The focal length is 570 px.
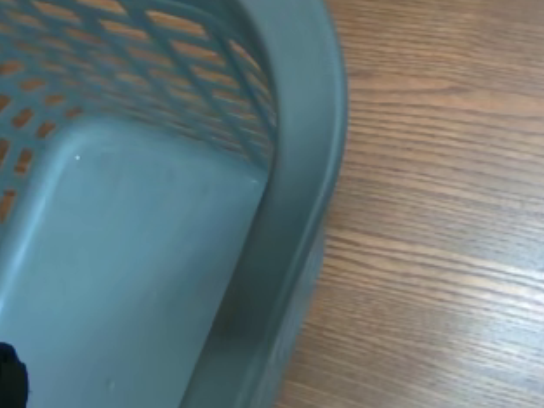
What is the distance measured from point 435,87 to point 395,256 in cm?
13.0

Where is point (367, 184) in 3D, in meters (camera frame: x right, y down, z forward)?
(0.072, -0.014, 0.416)

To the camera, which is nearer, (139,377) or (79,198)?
(139,377)

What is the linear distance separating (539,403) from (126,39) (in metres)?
0.336

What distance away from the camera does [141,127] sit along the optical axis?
44.1 centimetres

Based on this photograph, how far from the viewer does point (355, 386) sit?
0.398 m

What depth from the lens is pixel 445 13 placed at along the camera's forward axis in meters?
0.419

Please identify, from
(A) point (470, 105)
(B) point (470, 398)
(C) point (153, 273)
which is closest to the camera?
(B) point (470, 398)

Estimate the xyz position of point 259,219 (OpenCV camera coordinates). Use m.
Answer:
(-0.003, 0.004, 0.138)

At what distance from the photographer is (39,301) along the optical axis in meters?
0.455

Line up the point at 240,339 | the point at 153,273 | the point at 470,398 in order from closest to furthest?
the point at 240,339, the point at 470,398, the point at 153,273

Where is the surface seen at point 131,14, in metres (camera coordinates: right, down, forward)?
(-0.053, -0.072, 0.216)

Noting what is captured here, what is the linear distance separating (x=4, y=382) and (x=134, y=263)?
347mm

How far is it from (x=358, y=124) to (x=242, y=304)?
308mm

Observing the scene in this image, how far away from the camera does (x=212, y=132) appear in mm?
368

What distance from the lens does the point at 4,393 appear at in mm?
98

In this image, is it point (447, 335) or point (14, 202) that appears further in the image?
point (14, 202)

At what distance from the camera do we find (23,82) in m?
0.386

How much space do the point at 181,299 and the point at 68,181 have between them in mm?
134

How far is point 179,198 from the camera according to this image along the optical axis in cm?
43.7

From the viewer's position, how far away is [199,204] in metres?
0.432

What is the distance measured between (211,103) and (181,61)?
2.16 inches
